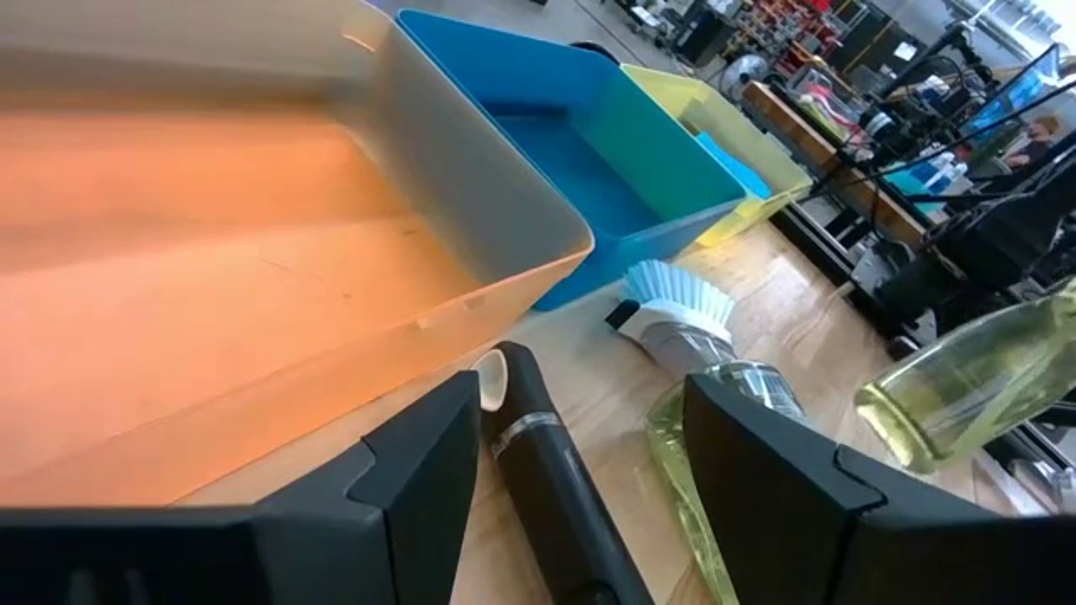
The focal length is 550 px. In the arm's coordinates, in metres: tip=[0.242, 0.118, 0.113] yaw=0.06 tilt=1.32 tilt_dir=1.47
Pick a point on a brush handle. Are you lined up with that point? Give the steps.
Brush handle: pixel (542, 462)
Spot straight below the gripper: below the image
Gap right in the image: about 0.039 m
Gap up in the image: about 0.054 m
Image right, in the arm's axes = (cos(yaw), sin(yaw)) = (cos(0.06), sin(0.06)) = (0.998, 0.060)
Image up, in the arm's axes = (-sin(yaw), cos(yaw)) = (-0.060, 0.998)
Move = gap right * image right + gap up * image up = 0.039 * (0.998, 0.060) + 0.054 * (-0.060, 0.998) = (0.036, 0.056) m
New position = tip + move = (0.242, 0.118) + (0.036, 0.056) = (0.278, 0.174) m
Length of the move = sqrt(0.036^2 + 0.056^2) = 0.067 m
Lined up (within 0.02 m)? 0.067 >= 0.02, so no
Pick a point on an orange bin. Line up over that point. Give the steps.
Orange bin: pixel (221, 252)
Spot straight below the gripper: below the image
Gap right in the image: about -0.101 m
Gap up in the image: about 0.115 m
Image right, in the arm's axes = (cos(yaw), sin(yaw)) = (cos(0.06), sin(0.06)) = (0.998, 0.060)
Image up, in the arm's axes = (-sin(yaw), cos(yaw)) = (-0.060, 0.998)
Move = gap right * image right + gap up * image up = -0.101 * (0.998, 0.060) + 0.115 * (-0.060, 0.998) = (-0.108, 0.109) m
New position = tip + move = (0.242, 0.118) + (-0.108, 0.109) = (0.134, 0.227) m
Length of the move = sqrt((-0.108)^2 + 0.109^2) = 0.153 m
Already lined up (within 0.02 m)? 0.153 >= 0.02, so no
